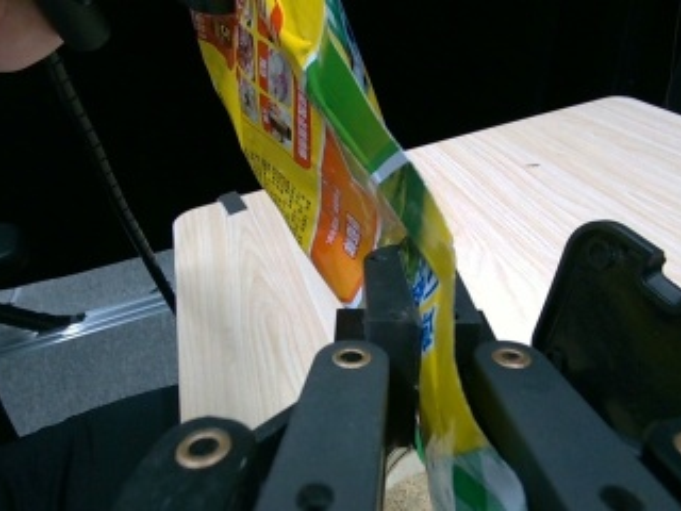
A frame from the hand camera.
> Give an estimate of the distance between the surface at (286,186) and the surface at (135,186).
That's roughly 49.0 inches.
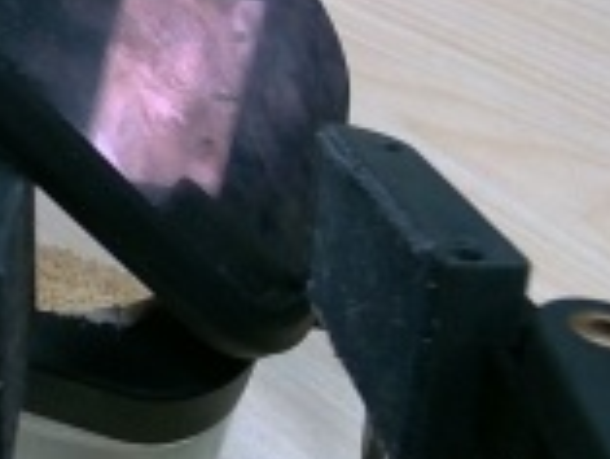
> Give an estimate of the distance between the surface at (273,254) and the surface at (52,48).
That's roughly 1.6 inches.
